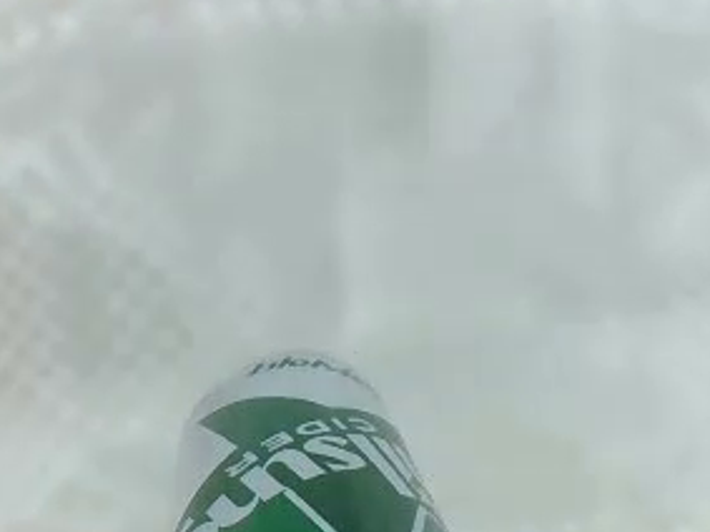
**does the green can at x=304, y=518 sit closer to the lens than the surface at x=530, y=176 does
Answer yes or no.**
yes

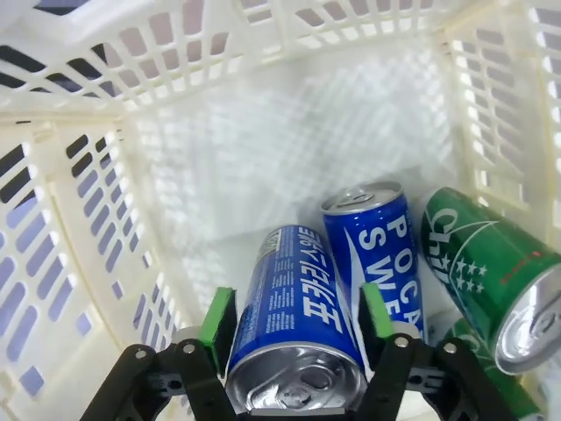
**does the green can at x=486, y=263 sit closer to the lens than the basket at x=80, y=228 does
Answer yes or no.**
yes

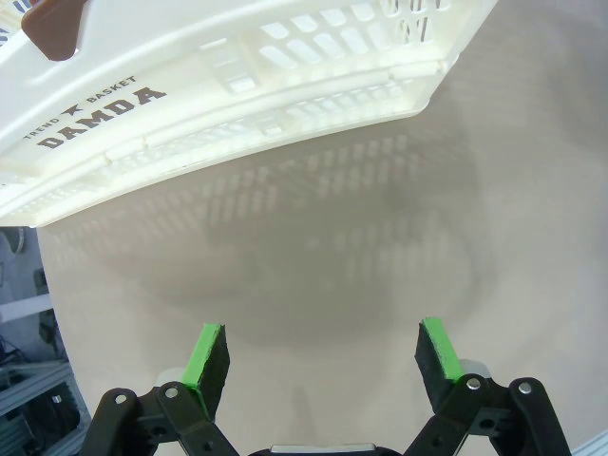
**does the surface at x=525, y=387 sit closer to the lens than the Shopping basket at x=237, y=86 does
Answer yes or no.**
yes

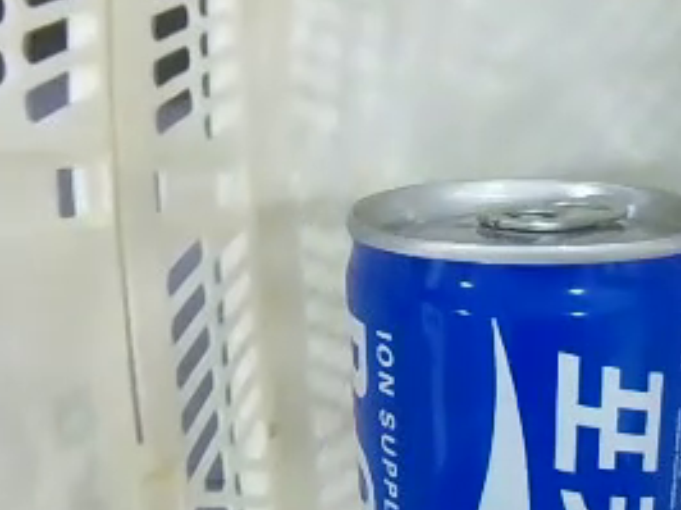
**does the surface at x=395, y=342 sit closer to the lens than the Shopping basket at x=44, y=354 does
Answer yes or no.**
yes

